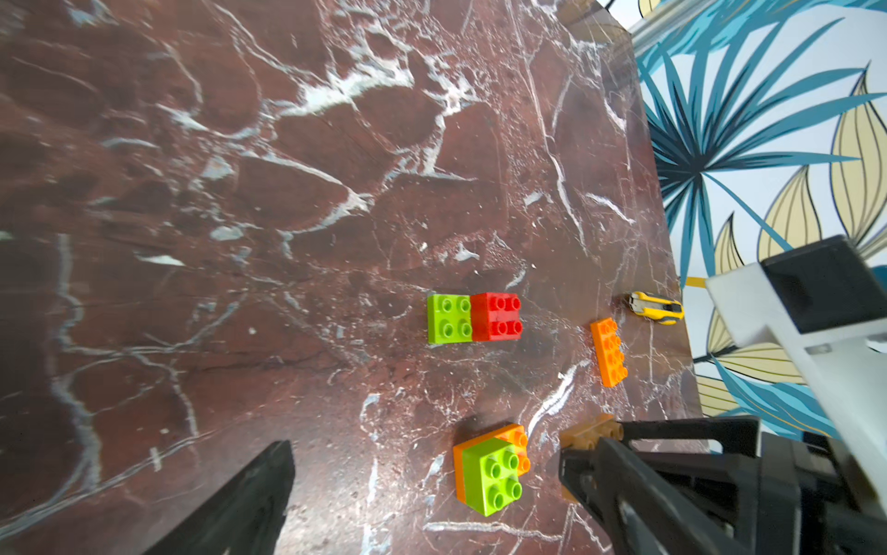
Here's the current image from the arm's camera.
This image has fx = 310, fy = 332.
Input: Which of the lime green square brick at (448, 307) or the orange oblong brick at (605, 328) could a straight wire from the camera reach only using the longer length?
Output: the orange oblong brick
Input: To push the lime green square brick at (448, 307) away from the orange oblong brick at (605, 328), should I put my hand on the left or right side of the lime green square brick at (448, 307), as seen from the camera?
Output: right
